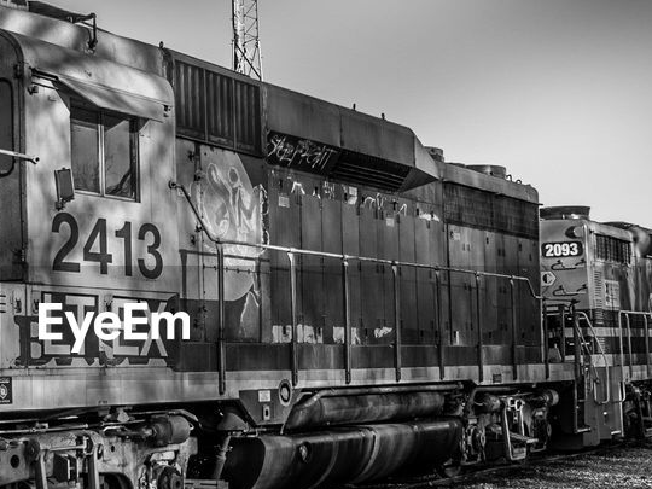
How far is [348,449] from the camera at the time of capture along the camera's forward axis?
1037 cm

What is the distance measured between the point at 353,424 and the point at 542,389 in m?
4.64

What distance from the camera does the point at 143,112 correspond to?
8043mm

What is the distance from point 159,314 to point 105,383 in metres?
0.82

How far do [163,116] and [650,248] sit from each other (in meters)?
15.2

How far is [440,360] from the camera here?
1199cm

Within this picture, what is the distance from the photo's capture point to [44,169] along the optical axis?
7.10m

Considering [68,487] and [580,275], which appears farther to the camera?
[580,275]

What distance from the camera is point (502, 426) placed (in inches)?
523

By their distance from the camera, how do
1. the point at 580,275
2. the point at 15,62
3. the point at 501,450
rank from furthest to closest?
the point at 580,275 → the point at 501,450 → the point at 15,62

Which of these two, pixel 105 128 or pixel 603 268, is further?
pixel 603 268

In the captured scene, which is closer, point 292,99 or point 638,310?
point 292,99

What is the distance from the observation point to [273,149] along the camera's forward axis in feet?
33.2

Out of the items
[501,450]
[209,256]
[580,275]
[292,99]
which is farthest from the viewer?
[580,275]

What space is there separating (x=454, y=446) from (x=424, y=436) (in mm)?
793

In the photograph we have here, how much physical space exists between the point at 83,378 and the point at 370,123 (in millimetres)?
5263

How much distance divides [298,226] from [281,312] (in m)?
0.92

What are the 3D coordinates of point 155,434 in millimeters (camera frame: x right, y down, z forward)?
(-1265, 1403, 8007)

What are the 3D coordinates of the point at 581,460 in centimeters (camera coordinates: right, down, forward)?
(350, 298, 1531)

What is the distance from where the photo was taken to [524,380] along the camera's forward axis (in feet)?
44.8

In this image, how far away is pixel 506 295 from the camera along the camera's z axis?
46.9 feet

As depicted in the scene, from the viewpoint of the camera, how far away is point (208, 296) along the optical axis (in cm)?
880

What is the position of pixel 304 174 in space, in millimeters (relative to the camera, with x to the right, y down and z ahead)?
(-210, -667, 10625)
